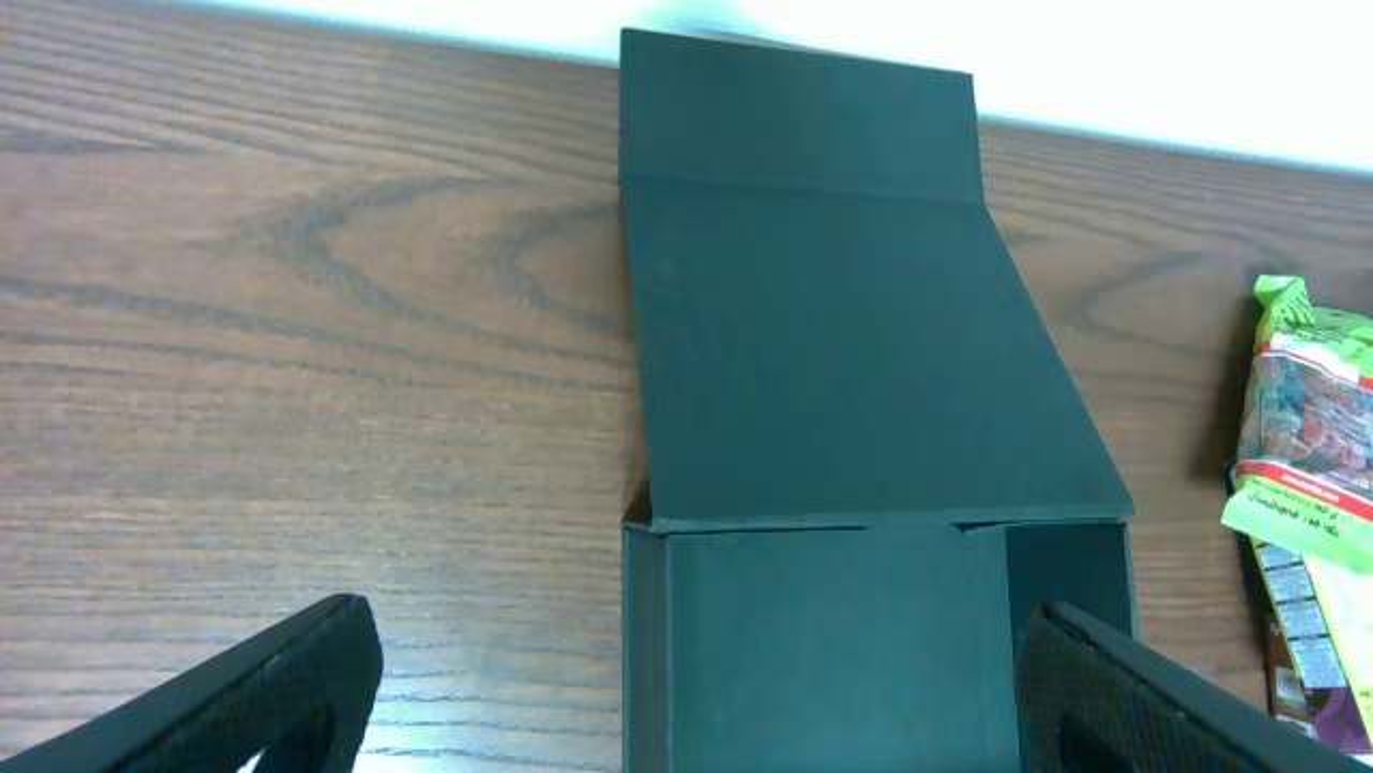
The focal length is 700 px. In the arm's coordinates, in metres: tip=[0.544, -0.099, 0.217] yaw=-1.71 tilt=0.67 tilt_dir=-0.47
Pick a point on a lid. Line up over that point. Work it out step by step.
Lid: at (861, 396)
Going straight down, the gripper lands at: (560, 547)
Error right in the image ≈ 0.114 m
Error up in the image ≈ 0.062 m
Image right, in the arm's axes = (cos(yaw), sin(yaw)) = (cos(-1.71), sin(-1.71)) = (-0.139, -0.990)
Image up, in the arm's axes = (-sin(yaw), cos(yaw)) = (0.990, -0.139)
Move = error right · image right + error up · image up = 0.114 · (-0.139, -0.990) + 0.062 · (0.990, -0.139) = (0.046, -0.121) m
New position = tip + move = (0.544, -0.099) + (0.046, -0.121) = (0.590, -0.220) m
Distance to move = √(0.046² + (-0.121)²) = 0.129 m
Already lined up (within 0.02 m)? 0.129 ≥ 0.02, so no
